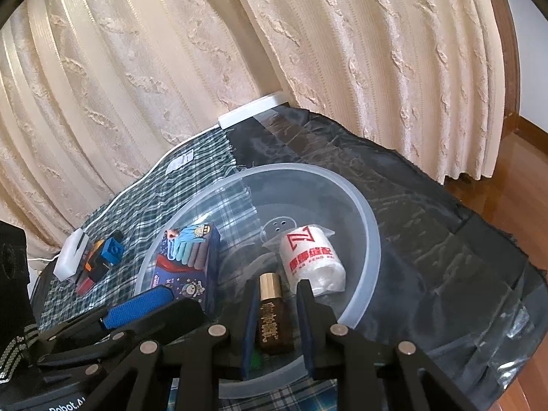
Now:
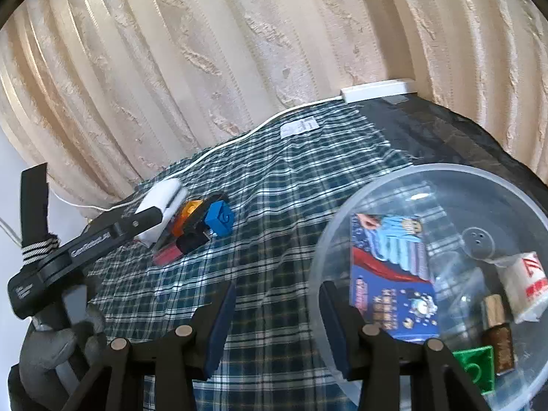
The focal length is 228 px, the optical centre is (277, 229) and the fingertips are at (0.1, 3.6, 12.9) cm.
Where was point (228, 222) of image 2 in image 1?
[119, 252]
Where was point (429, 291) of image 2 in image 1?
[201, 277]
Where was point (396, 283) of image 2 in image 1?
[176, 274]
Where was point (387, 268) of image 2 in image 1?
[173, 265]
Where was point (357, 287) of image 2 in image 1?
[154, 280]
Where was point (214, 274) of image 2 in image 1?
[109, 292]
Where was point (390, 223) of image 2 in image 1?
[186, 232]
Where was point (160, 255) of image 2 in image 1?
[81, 286]
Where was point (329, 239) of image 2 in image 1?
[152, 252]
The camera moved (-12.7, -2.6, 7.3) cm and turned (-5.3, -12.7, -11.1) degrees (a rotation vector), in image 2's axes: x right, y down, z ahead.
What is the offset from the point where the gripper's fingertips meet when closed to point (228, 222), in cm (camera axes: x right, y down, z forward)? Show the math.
Match in image 1: (119, 252)
Lens distortion: too large to triangulate
Estimated depth ~ 28.8 cm
Right of the camera = (x - centre x) * depth / focal length = (228 - 277) * 28.8 / 228 = -6.2 cm
Down from the camera = (y - centre y) * depth / focal length = (222 - 229) * 28.8 / 228 = -0.9 cm
Offset = (right, down, depth) - fingertips = (-6.2, -0.9, 28.8) - (0.1, 3.6, 12.9) = (-6.3, -4.5, 15.9) cm
Would closing now pinch that exact spot? no
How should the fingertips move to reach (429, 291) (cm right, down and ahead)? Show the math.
Match in image 1: (201, 277)
Lens distortion: too large to triangulate
Estimated depth ~ 12.0 cm
Right of the camera ~ 10.0 cm
Down from the camera ~ 4.0 cm
Offset = (right, down, depth) - fingertips = (10.0, 4.0, 12.0) - (0.1, 3.6, 12.9) = (9.9, 0.4, -0.9) cm
Would closing now pinch that exact spot? no
